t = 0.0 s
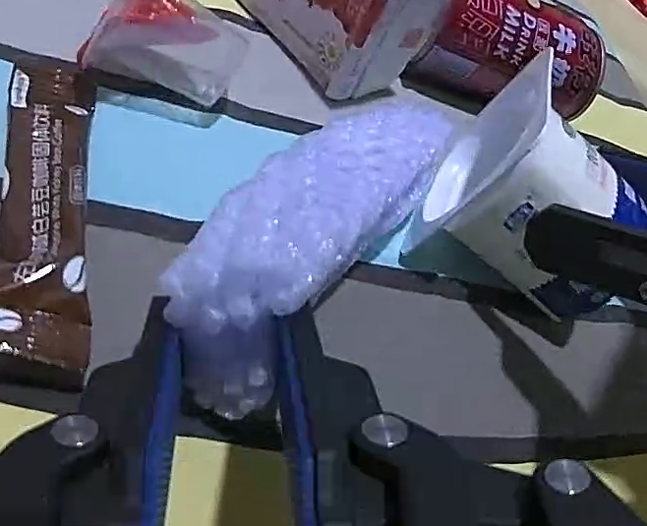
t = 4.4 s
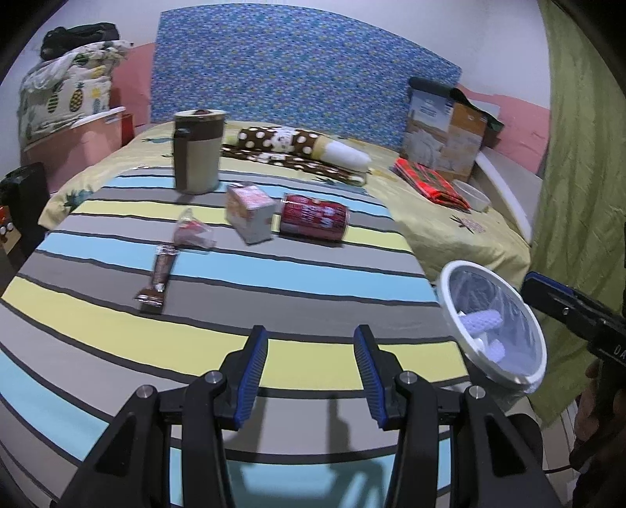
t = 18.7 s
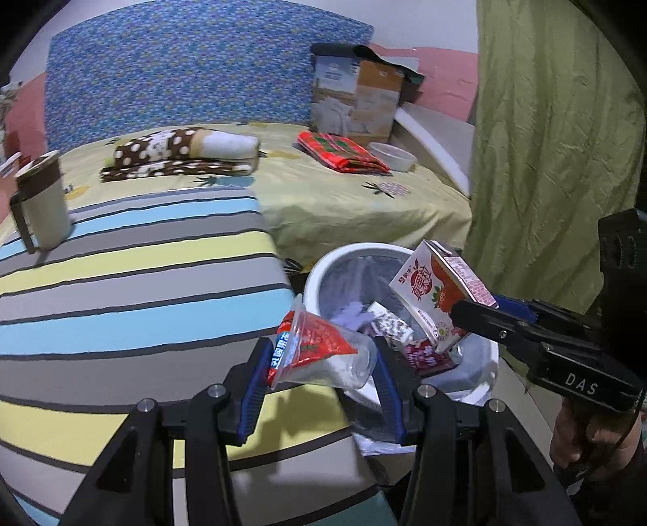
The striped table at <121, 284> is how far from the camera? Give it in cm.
20.5 centimeters

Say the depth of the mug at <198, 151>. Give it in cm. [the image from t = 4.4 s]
30.0 centimeters

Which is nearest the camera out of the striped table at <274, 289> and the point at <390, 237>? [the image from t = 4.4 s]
the striped table at <274, 289>

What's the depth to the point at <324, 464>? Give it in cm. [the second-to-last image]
12.3 centimeters

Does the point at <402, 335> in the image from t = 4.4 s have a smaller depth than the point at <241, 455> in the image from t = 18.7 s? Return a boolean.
false

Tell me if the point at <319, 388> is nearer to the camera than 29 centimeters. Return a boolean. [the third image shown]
true

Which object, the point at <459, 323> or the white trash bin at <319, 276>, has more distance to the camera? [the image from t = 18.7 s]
the white trash bin at <319, 276>

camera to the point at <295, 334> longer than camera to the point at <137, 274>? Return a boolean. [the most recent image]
false

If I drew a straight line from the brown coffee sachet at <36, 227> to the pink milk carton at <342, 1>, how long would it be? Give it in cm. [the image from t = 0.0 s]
12.1 centimeters

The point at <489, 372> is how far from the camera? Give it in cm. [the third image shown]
20.6 centimeters

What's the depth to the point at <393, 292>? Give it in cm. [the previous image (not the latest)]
26.8 centimeters

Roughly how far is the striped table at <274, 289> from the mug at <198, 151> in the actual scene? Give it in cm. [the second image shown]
24.5 centimeters

